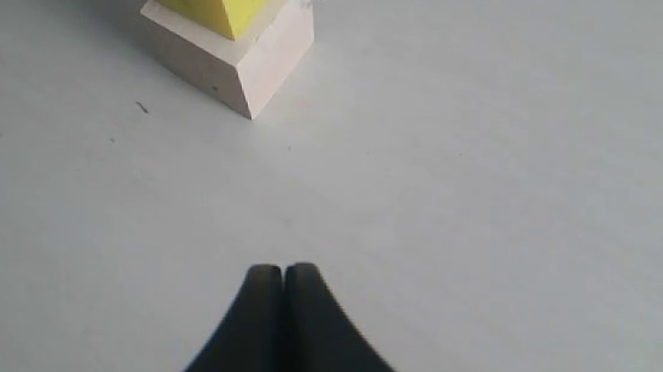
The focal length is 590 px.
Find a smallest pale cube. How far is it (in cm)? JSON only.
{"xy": [242, 71], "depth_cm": 36.7}
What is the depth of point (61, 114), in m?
0.446
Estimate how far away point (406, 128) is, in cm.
41.4
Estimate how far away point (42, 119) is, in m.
0.446
